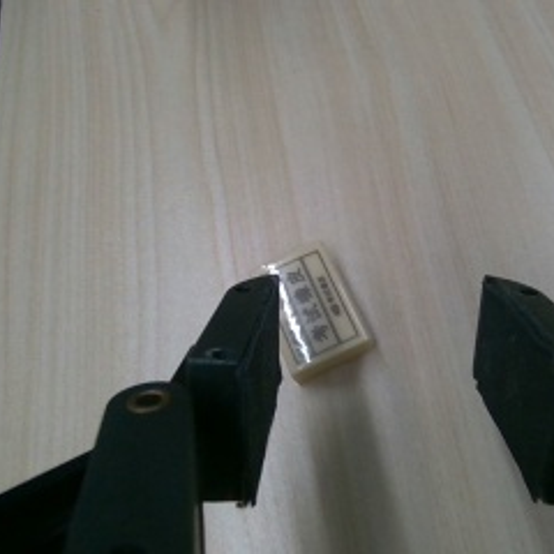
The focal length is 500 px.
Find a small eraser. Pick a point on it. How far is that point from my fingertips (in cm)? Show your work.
Where the fingertips would meet: pixel (369, 306), depth ≈ 11.2 cm
Small eraser: pixel (324, 338), depth ≈ 13.0 cm
Ahead = object depth - fingertip depth = 13.0 - 11.2 = 1.8 cm
Right of the fingertips ≈ -1.0 cm
Down from the fingertips ≈ 0.9 cm
Distance = √(ahead² + right² + down²) = √(1.8² + (-1.0)² + 0.9²) = 2.2 cm
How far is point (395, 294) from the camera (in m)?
0.15
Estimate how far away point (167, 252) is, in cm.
15.8
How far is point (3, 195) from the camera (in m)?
0.17
